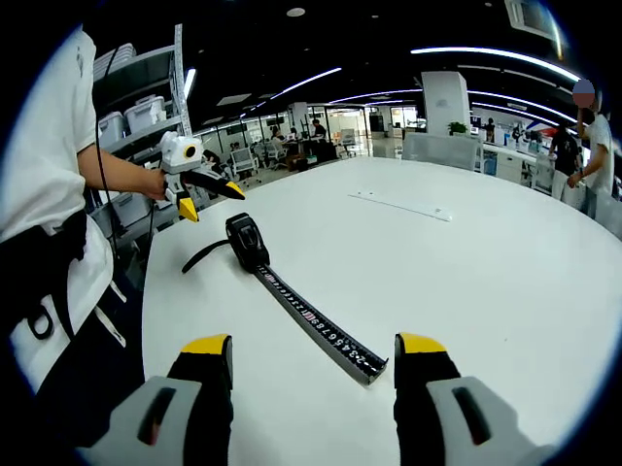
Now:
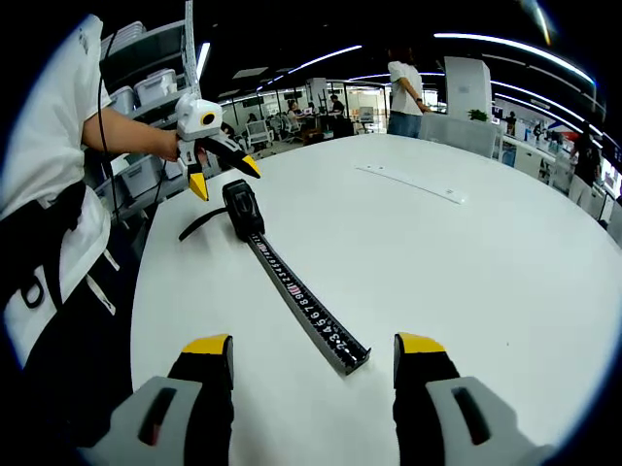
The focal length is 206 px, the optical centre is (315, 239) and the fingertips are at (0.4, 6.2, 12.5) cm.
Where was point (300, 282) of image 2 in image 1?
[314, 309]
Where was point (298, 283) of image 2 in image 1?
[312, 310]
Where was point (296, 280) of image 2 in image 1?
[310, 306]
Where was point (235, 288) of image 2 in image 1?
[249, 318]
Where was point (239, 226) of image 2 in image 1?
[245, 258]
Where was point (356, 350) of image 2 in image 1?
[375, 362]
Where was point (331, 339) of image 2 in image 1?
[351, 355]
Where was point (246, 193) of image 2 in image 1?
[251, 227]
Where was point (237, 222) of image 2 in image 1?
[242, 254]
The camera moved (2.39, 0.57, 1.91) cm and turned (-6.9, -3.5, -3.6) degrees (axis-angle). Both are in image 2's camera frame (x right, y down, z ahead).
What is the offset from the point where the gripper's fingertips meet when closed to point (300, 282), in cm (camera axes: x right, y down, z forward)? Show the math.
In image 1: (314, 309)
Lens distortion: small
Without the rotation = (314, 309) rotated by (6.9, 3.5, 3.6) degrees = (323, 283)
Shift in x = 323 − 300 = 23 px
Pixels from centre = 323 − 315 = 8 px
Depth = (focal length × move right − pixels from centre × move ahead) / shift = (206 × 2.39 − 8 × 1.91) / 23 = (492.34 − 15.28) / 23 = 477.06 / 23 = 20.7 cm
Right of the camera ≈ -1.5 cm
Down from the camera ≈ 4.5 cm
From the fingertips = (right, down, depth) − fingertips = (-1.5, 4.5, 20.7) − (0.4, 6.2, 12.5) = (-1.9, -1.7, 8.2) cm
Would closing now pinch that exact spot? no
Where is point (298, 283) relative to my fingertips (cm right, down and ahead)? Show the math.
In image 1: (312, 310)
Lens distortion: small
Without the rotation = (312, 310) rotated by (6.9, 3.5, 3.6) degrees = (321, 283)
Shift in x = 321 − 298 = 23 px
Pixels from centre = 321 − 315 = 6 px
Depth = (focal length × move right − pixels from centre × move ahead) / shift = (206 × 2.39 − 6 × 1.91) / 23 = (492.34 − 11.46) / 23 = 480.88 / 23 = 20.9 cm
Right of the camera = (x − centre x) × depth / focal length = (298 − 315) × 20.9 / 206 = -1.7 cm
Down from the camera = (y − centre y) × depth / focal length = (283 − 239) × 20.9 / 206 = 4.5 cm
From the fingertips = (right, down, depth) − fingertips = (-1.7, 4.5, 20.9) − (0.4, 6.2, 12.5) = (-2.1, -1.7, 8.4) cm
Would closing now pinch that exact spot? no
